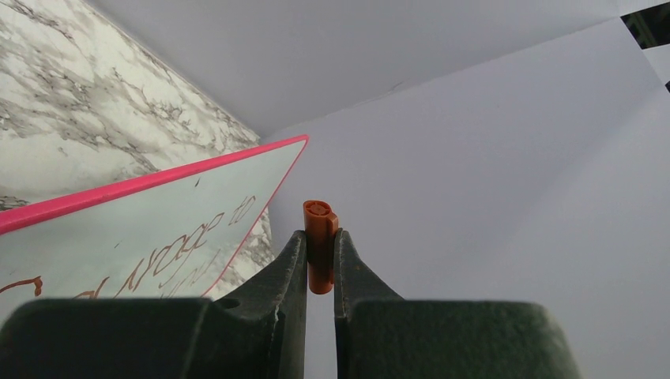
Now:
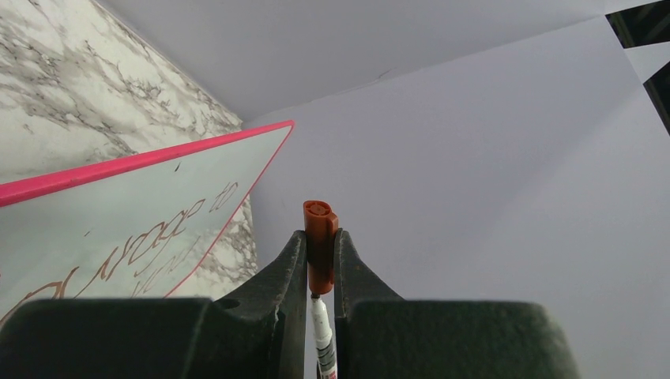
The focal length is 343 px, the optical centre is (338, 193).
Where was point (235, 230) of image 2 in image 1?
[255, 244]
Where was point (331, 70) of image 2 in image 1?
[344, 84]
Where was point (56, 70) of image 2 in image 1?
[87, 97]
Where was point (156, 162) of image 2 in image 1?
[178, 178]
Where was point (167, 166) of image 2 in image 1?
[187, 181]
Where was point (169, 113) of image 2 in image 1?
[190, 132]
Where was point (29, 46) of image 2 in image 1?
[64, 75]
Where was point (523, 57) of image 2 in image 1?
[536, 62]
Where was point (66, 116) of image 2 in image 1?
[96, 138]
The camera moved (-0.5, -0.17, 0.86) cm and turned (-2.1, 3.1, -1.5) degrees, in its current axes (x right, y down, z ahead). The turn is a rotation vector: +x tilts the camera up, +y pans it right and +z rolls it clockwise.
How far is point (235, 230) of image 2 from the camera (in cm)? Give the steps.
In image 1: (255, 244)
Lens distortion: small
Without the rotation = (255, 244) rotated by (2.1, -3.1, 1.5) degrees = (234, 229)
Disparity in x = 234 - 235 = -1 px, too small to triangulate
Depth ≈ 77.3 cm
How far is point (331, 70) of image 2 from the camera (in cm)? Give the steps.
In image 1: (344, 84)
Lens distortion: small
Without the rotation = (344, 84) rotated by (2.1, -3.1, 1.5) degrees = (328, 70)
Disparity in x = 328 - 331 = -3 px, too small to triangulate
Depth ≈ 82.9 cm
